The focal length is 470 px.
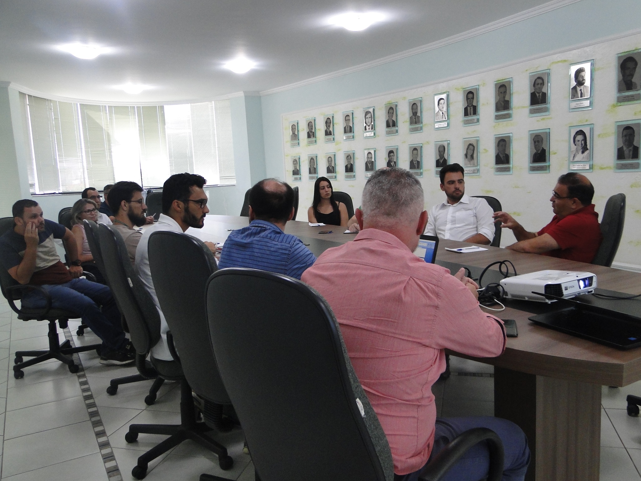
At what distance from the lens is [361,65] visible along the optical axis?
7023mm

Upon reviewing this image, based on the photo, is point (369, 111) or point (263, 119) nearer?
point (369, 111)

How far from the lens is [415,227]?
51.1 inches

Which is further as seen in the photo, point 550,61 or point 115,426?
point 550,61

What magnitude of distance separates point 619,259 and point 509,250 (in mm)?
2423

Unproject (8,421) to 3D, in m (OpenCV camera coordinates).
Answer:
(-1.78, 1.03, 2.66)

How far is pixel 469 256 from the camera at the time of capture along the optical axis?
2668 millimetres

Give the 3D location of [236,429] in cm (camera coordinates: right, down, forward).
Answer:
(-43, 97, 241)

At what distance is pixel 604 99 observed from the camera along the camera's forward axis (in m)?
4.37

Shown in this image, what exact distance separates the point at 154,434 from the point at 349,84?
6126 millimetres

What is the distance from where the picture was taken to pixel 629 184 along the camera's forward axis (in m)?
4.28

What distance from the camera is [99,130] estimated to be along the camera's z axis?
9211mm

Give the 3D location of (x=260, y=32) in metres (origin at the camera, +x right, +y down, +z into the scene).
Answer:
(-0.71, -2.43, 5.46)

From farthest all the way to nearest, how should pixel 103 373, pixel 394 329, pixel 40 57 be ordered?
pixel 40 57, pixel 103 373, pixel 394 329

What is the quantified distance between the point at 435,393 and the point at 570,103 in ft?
11.5

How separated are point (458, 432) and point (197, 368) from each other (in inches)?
36.4

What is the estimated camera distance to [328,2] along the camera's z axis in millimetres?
4617

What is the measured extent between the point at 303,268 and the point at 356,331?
76 centimetres

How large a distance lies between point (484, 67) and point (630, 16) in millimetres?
1526

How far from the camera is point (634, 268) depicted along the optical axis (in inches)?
170

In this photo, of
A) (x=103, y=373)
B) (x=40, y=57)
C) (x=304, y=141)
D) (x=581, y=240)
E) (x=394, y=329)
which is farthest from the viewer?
(x=304, y=141)

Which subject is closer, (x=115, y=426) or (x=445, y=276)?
(x=445, y=276)

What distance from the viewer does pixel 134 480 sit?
203cm
